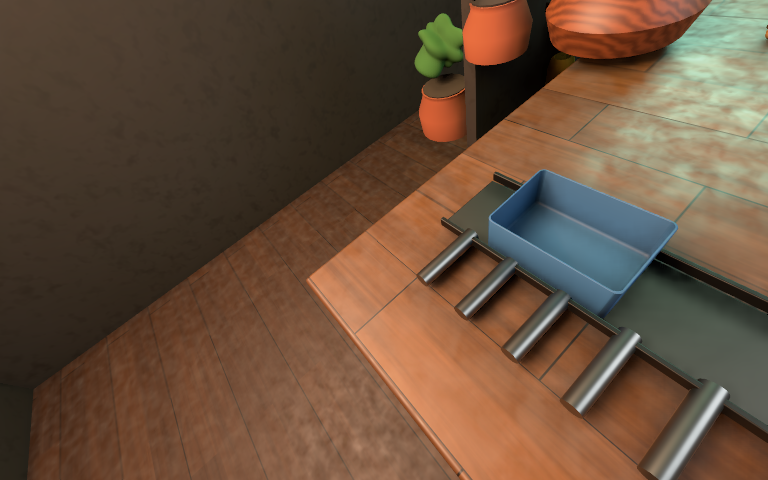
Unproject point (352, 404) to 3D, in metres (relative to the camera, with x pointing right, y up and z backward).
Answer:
(-0.116, -0.607, -1.129)

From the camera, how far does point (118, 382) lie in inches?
56.76

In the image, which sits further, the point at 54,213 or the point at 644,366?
the point at 54,213

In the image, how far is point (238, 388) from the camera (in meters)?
1.276

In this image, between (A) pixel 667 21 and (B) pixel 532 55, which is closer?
(A) pixel 667 21

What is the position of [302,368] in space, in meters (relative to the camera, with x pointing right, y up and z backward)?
(-0.335, -0.528, -1.259)

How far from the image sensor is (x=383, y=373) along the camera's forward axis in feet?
1.435

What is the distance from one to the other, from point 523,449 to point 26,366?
87.21 inches

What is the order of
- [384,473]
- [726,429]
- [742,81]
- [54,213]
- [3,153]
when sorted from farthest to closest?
1. [54,213]
2. [3,153]
3. [384,473]
4. [742,81]
5. [726,429]

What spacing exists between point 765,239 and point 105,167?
6.227ft

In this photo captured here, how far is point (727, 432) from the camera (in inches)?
12.48

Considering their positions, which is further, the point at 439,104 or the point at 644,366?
the point at 439,104

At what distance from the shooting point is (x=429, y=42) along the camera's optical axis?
1.062 meters

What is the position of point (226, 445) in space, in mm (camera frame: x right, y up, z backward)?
(-593, -774, -1154)

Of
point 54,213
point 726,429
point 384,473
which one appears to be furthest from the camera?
point 54,213

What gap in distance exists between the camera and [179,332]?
1.528 metres

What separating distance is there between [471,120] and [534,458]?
1048 millimetres

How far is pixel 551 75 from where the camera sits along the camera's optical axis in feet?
3.957

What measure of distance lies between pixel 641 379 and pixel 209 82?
1.675 metres

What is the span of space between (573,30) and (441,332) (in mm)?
732

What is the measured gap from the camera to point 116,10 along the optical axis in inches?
41.86

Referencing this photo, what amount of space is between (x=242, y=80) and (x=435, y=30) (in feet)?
2.941

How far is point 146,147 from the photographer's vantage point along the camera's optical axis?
1.317 metres
